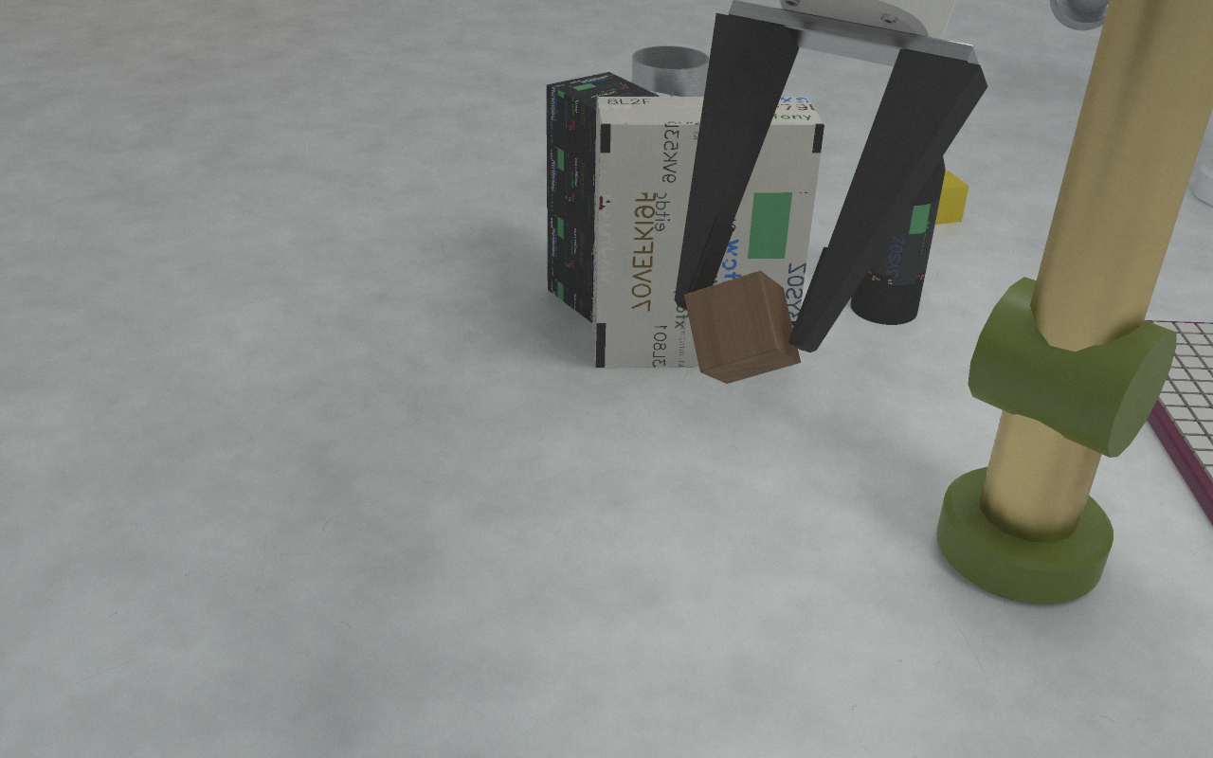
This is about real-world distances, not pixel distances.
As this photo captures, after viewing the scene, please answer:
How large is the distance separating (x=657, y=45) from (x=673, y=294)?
0.884 metres

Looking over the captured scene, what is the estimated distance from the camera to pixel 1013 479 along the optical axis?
715mm

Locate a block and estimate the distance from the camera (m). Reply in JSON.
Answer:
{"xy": [741, 328], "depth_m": 0.378}

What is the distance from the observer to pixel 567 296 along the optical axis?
103.3 cm

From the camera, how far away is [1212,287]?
109.4cm

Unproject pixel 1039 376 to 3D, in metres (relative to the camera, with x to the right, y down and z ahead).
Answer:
(0.249, -0.001, 0.664)

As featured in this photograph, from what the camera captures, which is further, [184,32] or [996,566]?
[184,32]

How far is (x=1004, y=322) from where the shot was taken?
2.225 feet

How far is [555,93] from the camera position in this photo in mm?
946

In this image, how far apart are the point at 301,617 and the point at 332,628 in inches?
0.88

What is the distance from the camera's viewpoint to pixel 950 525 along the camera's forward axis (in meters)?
0.748

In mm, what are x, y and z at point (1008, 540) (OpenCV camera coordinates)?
(254, 102, 728)

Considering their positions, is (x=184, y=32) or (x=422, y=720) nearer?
(x=422, y=720)

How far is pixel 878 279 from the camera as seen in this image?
100.1 centimetres

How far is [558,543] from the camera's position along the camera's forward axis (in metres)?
0.769

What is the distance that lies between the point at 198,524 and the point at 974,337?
25.68 inches

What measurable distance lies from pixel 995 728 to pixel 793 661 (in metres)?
0.117
